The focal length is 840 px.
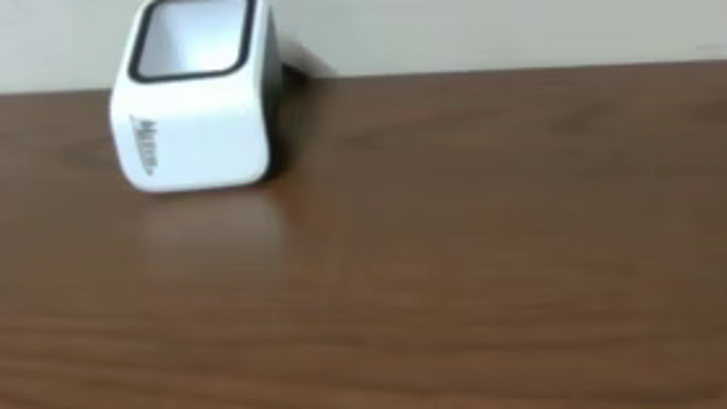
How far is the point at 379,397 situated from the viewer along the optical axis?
13.60 inches

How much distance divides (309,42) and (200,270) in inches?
9.31

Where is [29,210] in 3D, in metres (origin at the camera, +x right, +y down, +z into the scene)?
(-0.196, 0.004, 0.525)

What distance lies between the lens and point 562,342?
0.357m

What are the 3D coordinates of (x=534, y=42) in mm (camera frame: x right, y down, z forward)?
(123, -116, 591)

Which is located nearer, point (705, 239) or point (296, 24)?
point (705, 239)

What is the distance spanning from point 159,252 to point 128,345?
7.8 centimetres

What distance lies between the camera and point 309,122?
1.914ft

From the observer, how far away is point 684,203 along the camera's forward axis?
0.434 m

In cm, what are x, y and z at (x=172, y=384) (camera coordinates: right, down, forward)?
(-8.1, 7.7, 37.3)

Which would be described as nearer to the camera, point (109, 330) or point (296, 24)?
point (109, 330)

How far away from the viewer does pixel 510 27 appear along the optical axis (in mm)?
588

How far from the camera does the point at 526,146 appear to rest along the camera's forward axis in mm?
513

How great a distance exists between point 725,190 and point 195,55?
1.029ft

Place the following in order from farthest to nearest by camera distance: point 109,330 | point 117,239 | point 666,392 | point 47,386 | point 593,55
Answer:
1. point 593,55
2. point 117,239
3. point 109,330
4. point 47,386
5. point 666,392

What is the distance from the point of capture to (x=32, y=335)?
0.418m

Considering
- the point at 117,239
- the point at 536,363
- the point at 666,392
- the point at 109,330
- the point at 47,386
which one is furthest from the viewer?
the point at 117,239

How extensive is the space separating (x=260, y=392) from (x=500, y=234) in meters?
0.151

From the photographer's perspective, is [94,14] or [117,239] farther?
[94,14]

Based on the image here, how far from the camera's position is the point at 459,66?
610 millimetres

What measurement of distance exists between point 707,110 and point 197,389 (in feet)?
1.176

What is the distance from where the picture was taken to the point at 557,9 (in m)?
0.574

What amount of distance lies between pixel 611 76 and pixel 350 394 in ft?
1.121
